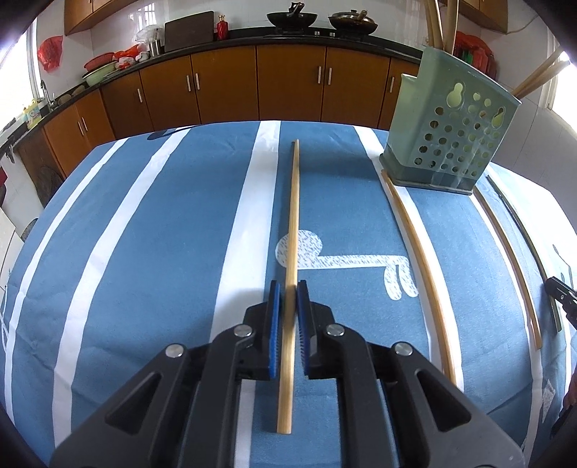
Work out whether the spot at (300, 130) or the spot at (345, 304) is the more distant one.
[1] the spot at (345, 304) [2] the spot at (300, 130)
2
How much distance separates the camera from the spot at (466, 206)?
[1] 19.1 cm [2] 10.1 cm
1
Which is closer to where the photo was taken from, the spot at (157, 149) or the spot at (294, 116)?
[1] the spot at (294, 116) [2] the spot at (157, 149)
2
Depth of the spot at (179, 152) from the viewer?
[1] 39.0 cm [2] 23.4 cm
2
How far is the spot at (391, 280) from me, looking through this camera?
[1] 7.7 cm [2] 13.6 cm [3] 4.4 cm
2
